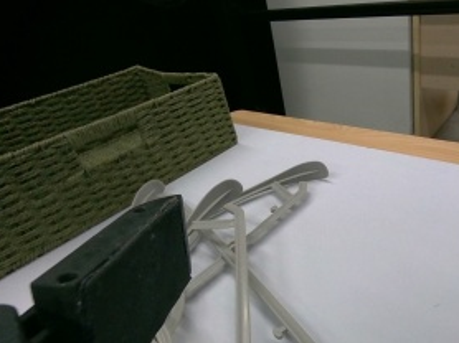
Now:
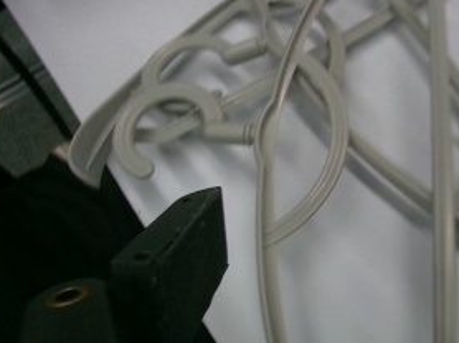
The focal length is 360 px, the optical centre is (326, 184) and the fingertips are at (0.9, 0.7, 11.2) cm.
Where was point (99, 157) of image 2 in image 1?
out of view
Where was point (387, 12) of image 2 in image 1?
[221, 259]
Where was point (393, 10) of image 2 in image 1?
[227, 257]
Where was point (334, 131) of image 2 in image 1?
out of view
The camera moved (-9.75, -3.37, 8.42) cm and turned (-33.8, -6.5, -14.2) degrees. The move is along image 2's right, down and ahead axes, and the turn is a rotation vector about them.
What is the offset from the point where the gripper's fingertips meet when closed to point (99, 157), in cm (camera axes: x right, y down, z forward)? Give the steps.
In image 1: out of view, so can't triangulate
Depth ≈ 22.4 cm
Right of the camera = (x - centre x) · depth / focal length = (99 - 326) · 22.4 / 360 = -14.1 cm
Down from the camera = (y - centre y) · depth / focal length = (157 - 184) · 22.4 / 360 = -1.7 cm
From the fingertips = (right, down, depth) - fingertips = (-14.1, -1.7, 22.4) - (0.9, 0.7, 11.2) = (-15.0, -2.4, 11.2) cm
Between the fingers? no
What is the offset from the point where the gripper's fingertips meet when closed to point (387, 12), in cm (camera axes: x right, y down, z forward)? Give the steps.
In image 1: (221, 259)
Lens distortion: small
With the camera's turn undone = (221, 259) rotated by (33.8, 6.5, 14.2) degrees = (271, 16)
Shift in x = 271 - 387 = -116 px
Pixels from centre = 271 - 326 = -55 px
Depth = (focal length · move right - pixels from centre · move ahead) / shift = (360 · (-9.75) - (-55) · 8.42) / (-116) = (-3510 - (-463.1)) / (-116) = -3046.9 / (-116) = 26.3 cm
Right of the camera = (x - centre x) · depth / focal length = (387 - 326) · 26.3 / 360 = 4.5 cm
Down from the camera = (y - centre y) · depth / focal length = (12 - 184) · 26.3 / 360 = -12.6 cm
From the fingertips = (right, down, depth) - fingertips = (4.5, -12.6, 26.3) - (0.9, 0.7, 11.2) = (3.6, -13.3, 15.1) cm
Between the fingers? no
